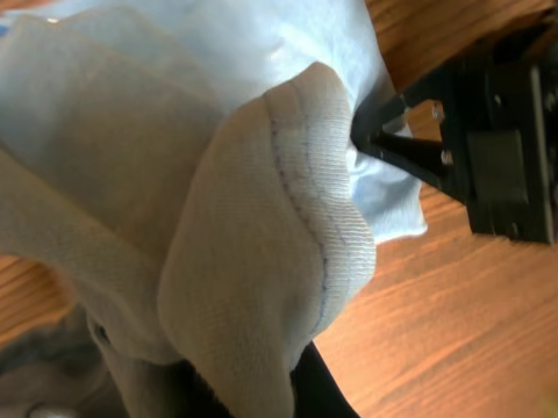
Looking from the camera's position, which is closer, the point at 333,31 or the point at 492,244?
the point at 333,31

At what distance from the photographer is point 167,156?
0.513ft

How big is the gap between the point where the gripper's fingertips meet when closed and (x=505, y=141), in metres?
0.101

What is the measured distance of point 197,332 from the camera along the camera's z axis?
0.071 m

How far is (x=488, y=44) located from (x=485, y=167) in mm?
49

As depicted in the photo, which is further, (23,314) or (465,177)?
(23,314)

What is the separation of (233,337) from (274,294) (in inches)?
0.45

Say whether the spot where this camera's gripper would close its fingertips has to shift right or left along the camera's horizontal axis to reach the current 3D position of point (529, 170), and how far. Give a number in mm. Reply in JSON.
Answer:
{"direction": "right", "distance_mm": 84}

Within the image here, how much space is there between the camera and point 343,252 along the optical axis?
0.277 feet

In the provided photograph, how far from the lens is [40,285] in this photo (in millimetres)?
215

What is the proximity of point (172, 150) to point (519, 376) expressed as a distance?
1.150 feet

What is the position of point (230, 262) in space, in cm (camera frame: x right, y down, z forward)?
(-1.0, 1.1, 7.4)

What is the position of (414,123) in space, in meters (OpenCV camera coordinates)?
(0.083, -0.052, 0.233)

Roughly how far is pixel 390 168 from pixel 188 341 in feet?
0.580

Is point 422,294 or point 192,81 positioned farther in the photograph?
point 422,294

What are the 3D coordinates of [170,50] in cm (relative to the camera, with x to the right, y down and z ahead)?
(-5.1, -7.5, 17.7)

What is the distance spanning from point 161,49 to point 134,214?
0.080m

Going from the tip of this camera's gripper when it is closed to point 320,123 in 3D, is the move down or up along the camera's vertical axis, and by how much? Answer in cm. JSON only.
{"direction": "up", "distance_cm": 5.2}

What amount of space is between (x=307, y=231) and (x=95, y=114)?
125 mm

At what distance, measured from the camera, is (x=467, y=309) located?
0.293m

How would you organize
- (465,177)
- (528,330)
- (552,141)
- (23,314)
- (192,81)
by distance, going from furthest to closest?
(528,330)
(23,314)
(192,81)
(465,177)
(552,141)

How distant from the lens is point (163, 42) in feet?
0.578

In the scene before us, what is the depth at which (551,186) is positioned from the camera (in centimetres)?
12.6

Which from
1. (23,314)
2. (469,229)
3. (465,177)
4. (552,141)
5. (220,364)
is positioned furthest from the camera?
(469,229)

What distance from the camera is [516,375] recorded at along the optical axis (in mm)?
328

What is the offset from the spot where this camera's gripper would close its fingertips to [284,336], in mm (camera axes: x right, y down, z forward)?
(4, -9, -20)

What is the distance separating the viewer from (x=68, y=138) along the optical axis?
158 mm
